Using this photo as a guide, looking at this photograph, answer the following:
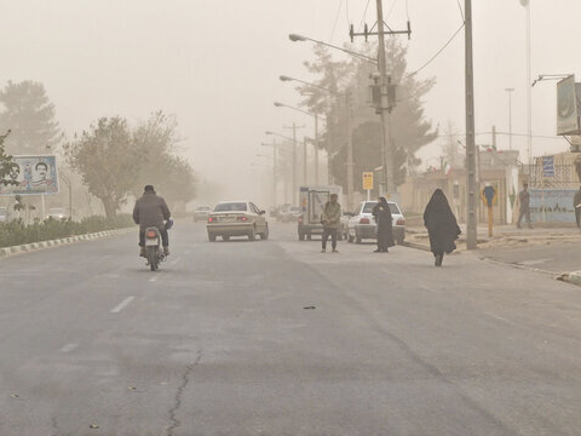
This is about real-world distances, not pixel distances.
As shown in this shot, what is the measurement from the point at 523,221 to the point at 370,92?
14.7 m

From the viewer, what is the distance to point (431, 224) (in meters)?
22.8

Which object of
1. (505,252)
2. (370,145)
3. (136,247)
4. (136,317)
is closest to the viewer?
(136,317)

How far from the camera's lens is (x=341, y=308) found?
42.7 feet

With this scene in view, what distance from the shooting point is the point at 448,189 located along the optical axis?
7153 cm

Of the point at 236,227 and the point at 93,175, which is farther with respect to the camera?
the point at 93,175

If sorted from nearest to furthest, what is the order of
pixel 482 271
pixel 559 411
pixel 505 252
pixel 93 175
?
pixel 559 411
pixel 482 271
pixel 505 252
pixel 93 175

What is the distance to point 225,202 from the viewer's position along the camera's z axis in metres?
39.9

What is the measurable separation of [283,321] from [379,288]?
187 inches

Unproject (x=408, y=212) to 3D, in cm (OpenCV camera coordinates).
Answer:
(785, -36, 6560)

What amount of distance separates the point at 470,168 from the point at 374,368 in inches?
779

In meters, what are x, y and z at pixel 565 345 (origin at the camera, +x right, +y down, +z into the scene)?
(2.67, 1.24, 9.53)

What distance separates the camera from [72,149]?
198 ft

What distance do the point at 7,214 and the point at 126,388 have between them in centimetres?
5488

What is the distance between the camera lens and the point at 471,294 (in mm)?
15032

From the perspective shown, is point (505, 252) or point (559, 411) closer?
point (559, 411)

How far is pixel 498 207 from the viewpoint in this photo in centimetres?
5782

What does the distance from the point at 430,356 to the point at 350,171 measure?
1611 inches

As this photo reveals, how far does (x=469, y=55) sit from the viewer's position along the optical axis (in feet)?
91.6

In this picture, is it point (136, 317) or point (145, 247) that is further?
point (145, 247)

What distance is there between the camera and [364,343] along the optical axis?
967 cm

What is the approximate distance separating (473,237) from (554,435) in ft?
73.1

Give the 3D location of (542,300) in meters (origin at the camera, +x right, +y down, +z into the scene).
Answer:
(3.62, 1.19, 14.12)
